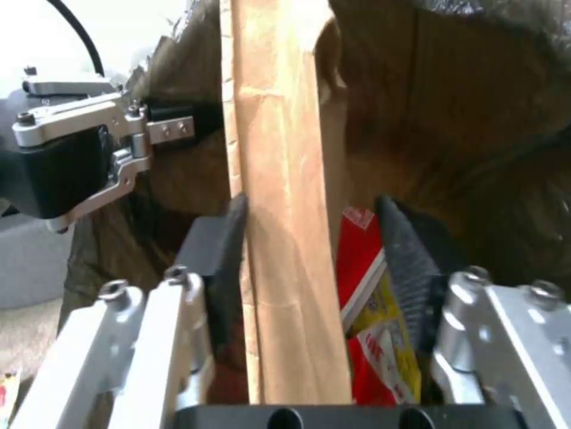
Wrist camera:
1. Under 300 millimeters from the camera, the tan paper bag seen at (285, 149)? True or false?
True.
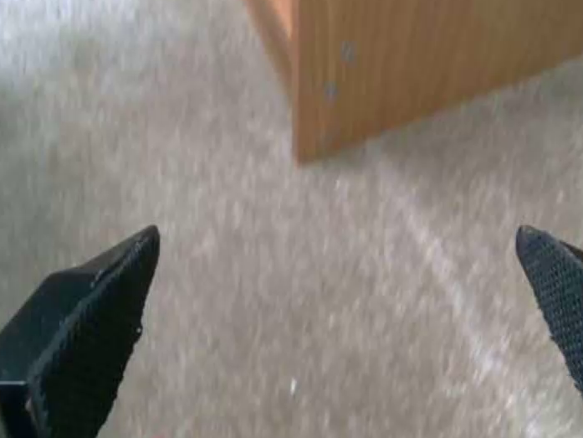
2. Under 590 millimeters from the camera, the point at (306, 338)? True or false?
True.
